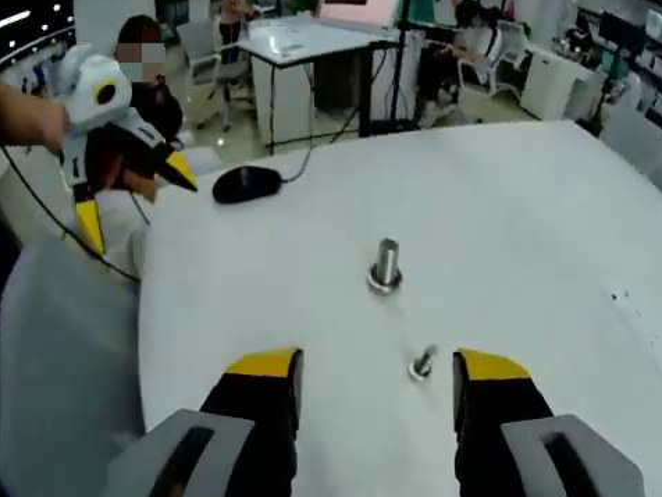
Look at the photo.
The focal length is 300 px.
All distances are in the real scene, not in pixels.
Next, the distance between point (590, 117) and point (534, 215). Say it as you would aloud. three hundred seventy-four centimetres
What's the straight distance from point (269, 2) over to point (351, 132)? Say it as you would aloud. two hundred ninety-two centimetres
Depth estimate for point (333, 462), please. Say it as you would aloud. twenty centimetres
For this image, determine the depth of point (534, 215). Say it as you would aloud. thirty-nine centimetres
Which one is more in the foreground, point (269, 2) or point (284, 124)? point (284, 124)
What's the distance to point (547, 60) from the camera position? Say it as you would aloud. one hundred ninety-six centimetres
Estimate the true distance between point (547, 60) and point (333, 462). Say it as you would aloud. three hundred fifty centimetres
